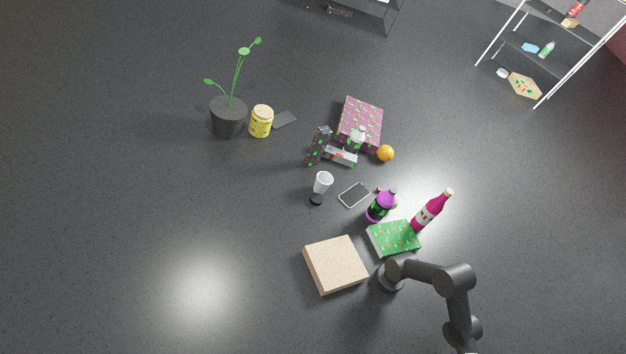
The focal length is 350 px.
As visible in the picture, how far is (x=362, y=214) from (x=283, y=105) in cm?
65.0

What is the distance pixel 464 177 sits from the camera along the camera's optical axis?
1.709m

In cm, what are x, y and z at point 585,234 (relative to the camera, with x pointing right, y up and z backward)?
(134.3, -28.6, -171.0)

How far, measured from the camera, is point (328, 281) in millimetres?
1091

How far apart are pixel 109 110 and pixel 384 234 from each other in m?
1.130

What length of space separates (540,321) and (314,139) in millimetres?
1087

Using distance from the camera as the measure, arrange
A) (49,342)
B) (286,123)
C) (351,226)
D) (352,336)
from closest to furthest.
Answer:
(49,342) → (352,336) → (351,226) → (286,123)

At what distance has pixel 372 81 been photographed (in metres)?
2.019

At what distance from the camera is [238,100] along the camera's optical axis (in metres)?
1.362

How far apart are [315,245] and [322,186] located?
24.5cm

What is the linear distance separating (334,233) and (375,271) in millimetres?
192

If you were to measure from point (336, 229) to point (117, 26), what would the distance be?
1401mm

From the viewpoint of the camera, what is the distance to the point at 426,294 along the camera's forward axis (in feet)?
3.989

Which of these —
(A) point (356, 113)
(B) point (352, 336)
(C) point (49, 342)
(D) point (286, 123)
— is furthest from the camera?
(A) point (356, 113)

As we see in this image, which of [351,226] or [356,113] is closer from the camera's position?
[351,226]

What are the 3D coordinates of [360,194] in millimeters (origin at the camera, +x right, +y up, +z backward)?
(194, -71, -1412)

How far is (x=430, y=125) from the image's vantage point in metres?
1.912

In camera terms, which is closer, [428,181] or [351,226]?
[351,226]

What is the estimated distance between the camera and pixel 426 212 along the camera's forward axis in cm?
132.1

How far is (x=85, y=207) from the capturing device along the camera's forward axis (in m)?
1.045

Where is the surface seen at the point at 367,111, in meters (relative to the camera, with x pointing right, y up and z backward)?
(0.269, 0.323, -1.714)

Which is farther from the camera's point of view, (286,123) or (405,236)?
(286,123)

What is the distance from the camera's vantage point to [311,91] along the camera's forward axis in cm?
177.2
